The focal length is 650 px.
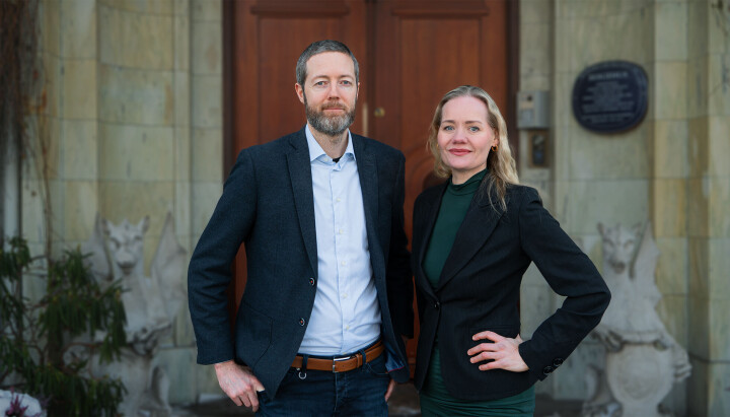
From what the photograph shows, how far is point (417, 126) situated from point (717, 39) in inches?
75.9

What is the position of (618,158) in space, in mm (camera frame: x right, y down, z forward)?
(1706, -334, 4340)

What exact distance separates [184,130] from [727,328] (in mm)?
3677

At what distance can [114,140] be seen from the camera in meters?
4.25

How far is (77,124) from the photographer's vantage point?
396 cm

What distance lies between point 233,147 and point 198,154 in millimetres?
247

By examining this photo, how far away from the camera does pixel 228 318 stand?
6.66 ft

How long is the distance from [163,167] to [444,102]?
281 cm

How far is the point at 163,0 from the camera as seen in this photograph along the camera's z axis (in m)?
4.36

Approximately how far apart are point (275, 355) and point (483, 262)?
686 millimetres

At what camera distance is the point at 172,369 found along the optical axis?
4.40 m

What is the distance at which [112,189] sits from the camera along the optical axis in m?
4.22

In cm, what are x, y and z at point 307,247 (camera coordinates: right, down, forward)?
(-18, 12, 198)

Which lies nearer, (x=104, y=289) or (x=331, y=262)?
(x=331, y=262)

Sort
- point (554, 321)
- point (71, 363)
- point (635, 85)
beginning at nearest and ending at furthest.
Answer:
point (554, 321), point (71, 363), point (635, 85)

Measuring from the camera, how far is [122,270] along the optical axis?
137 inches

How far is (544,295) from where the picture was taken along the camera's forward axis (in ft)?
14.6

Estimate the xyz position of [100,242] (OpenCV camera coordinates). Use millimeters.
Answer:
(-1468, 192, 3590)

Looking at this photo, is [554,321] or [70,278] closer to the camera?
[554,321]

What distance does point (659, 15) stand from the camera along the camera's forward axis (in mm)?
4113

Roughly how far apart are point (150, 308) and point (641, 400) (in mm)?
2738

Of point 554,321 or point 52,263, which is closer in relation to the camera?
point 554,321

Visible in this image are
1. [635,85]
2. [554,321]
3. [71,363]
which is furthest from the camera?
[635,85]
